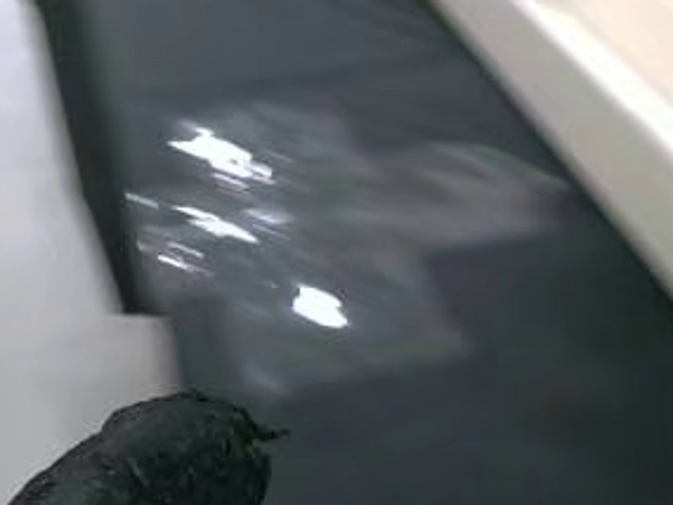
Does the spot at pixel (x=128, y=142) appear closer to the camera than the spot at pixel (x=461, y=381) in this picture? (Y/N)
Answer:
N
Could you check which is nearer to the camera, the spot at pixel (x=376, y=225) or the spot at pixel (x=433, y=114)? Reply in plain English.
Answer:
Should be the spot at pixel (x=376, y=225).
Which one is more distant from the lens: the spot at pixel (x=586, y=296) or the spot at pixel (x=168, y=199)? Reply in plain English.
Answer:
I'd go with the spot at pixel (x=168, y=199).
does the camera sit more than 7 inches from the spot at pixel (x=322, y=362)
(Y/N)
Answer:
Y
